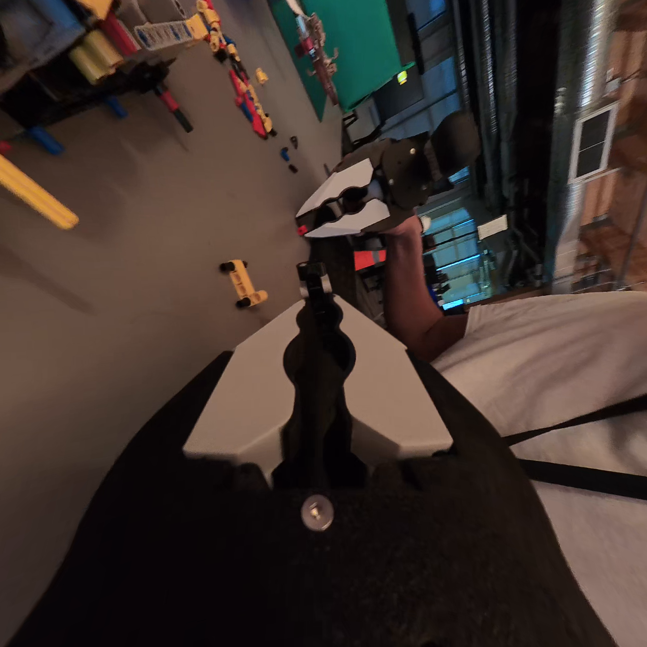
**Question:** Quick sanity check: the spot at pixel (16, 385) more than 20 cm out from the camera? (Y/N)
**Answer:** N.

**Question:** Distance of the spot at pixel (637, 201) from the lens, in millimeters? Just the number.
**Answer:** 3333

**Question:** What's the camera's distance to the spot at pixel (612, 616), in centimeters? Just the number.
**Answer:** 17.0

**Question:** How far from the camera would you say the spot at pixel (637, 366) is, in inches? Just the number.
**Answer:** 10.1

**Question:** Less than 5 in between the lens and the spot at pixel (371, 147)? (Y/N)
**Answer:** N.

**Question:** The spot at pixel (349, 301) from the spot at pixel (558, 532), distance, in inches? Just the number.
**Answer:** 10.5

